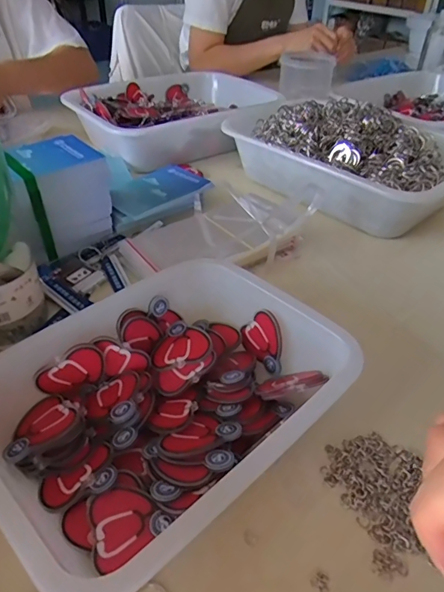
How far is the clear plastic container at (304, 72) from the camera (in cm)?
78.3
